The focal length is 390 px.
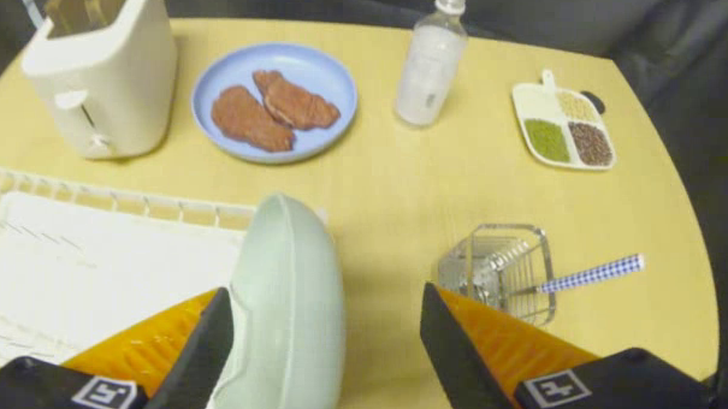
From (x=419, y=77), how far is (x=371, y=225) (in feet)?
0.622

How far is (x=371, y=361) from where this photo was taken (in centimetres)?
33.0

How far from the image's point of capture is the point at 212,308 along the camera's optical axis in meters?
0.128

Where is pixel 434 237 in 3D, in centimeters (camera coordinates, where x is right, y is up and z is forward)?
(7.3, -4.1, 40.4)

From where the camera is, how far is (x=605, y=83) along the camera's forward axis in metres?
0.617

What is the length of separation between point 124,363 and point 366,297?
28.8cm

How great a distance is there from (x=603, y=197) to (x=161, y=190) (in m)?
0.547

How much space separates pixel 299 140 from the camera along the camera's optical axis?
43.2 cm

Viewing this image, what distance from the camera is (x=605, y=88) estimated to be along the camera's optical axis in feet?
1.995

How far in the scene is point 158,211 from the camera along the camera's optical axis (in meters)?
0.365

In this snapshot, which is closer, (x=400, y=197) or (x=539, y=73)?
(x=400, y=197)

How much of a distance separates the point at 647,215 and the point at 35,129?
2.827 feet

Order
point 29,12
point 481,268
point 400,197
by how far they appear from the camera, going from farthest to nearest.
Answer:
point 29,12
point 400,197
point 481,268

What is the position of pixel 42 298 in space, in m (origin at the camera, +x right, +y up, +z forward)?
(-0.315, -0.129, 0.289)

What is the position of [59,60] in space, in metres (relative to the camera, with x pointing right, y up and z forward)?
(-0.280, 0.139, 0.258)

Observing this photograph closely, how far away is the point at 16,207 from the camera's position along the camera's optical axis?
32.6cm

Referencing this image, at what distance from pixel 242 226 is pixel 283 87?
21.5 centimetres

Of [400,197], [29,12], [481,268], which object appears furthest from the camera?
[29,12]

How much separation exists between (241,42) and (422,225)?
0.409m

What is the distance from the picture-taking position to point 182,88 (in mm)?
463

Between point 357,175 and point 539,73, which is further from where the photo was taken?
point 539,73

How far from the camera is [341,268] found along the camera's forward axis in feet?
1.229

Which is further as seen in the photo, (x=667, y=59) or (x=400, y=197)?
(x=667, y=59)
